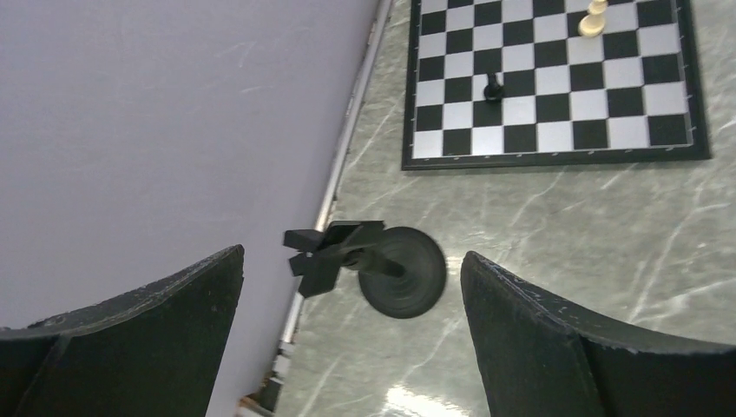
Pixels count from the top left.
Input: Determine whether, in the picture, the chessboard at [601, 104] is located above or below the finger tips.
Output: Above.
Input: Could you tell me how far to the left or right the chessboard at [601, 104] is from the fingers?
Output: 26.2 centimeters right.
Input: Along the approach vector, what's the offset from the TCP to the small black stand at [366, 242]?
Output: Roughly 5.7 centimeters.
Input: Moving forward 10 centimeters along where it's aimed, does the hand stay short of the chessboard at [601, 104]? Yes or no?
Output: Yes.
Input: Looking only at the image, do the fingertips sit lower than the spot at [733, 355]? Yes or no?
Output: No.
